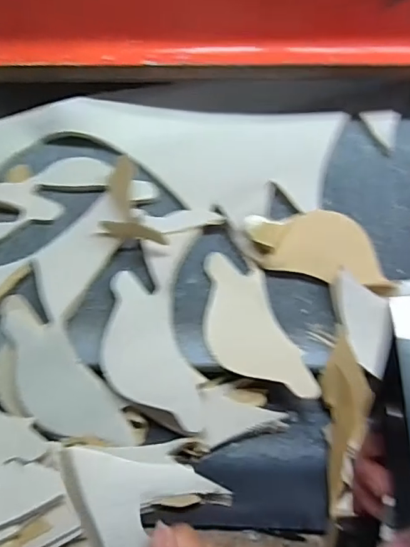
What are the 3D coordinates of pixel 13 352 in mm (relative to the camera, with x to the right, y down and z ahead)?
(-179, 74, 474)

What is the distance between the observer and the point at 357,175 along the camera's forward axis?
22.27 inches

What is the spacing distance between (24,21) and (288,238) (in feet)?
1.61

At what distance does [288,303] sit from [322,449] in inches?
5.65

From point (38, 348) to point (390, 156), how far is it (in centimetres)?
42.9

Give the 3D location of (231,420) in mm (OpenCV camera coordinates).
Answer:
(25, 139, 470)

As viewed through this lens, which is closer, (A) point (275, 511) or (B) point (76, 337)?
(A) point (275, 511)

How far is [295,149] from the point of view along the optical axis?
53.6 cm

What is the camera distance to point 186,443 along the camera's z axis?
458 millimetres

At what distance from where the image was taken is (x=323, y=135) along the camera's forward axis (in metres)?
0.54

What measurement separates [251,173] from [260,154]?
22 mm

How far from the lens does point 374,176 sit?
562mm

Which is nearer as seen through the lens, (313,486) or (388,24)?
(313,486)

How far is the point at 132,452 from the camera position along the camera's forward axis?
0.46 metres

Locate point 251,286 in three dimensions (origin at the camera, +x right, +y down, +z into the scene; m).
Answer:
(0.047, 0.014, 0.501)

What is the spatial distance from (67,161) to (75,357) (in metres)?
0.23

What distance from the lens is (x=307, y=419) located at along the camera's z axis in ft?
1.61

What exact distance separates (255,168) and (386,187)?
14.9cm

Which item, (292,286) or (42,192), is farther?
(42,192)

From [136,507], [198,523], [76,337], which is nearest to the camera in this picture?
[136,507]

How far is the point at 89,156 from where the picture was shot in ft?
1.90

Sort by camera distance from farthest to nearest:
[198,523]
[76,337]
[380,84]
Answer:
[380,84] → [76,337] → [198,523]

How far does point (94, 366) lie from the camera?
477 mm
